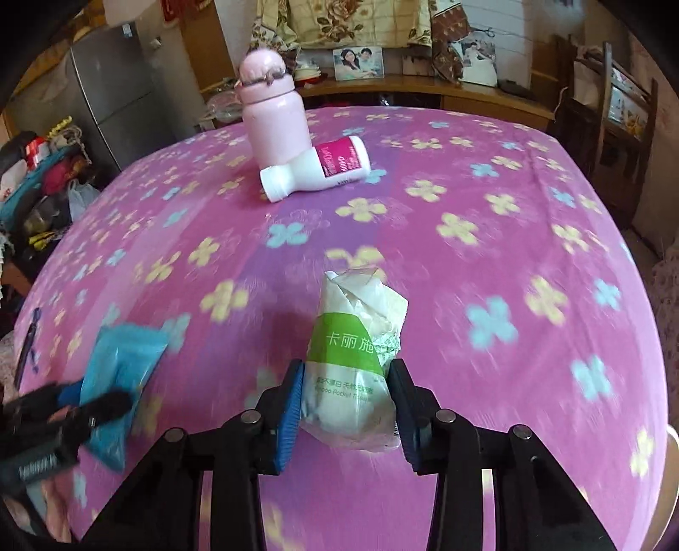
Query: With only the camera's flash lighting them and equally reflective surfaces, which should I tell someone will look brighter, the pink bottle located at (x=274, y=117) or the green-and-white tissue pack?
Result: the green-and-white tissue pack
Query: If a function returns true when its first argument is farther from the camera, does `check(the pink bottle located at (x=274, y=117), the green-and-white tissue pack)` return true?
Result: yes
